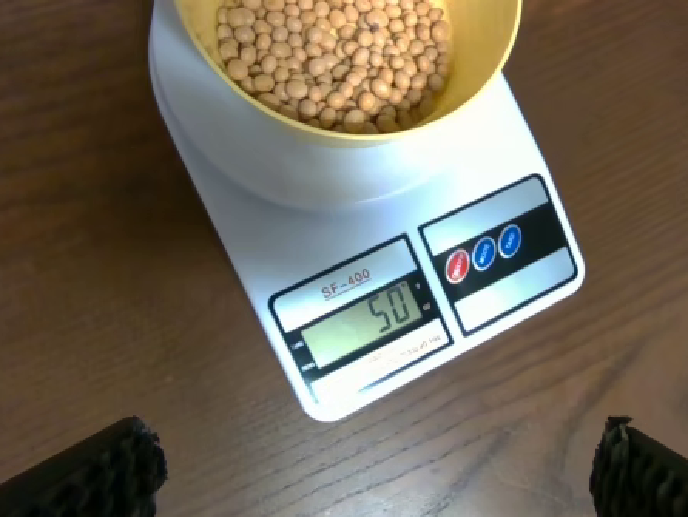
[INFO] nearest to gripper (the scale at (x=519, y=147) | the bowl at (x=494, y=37)): bowl
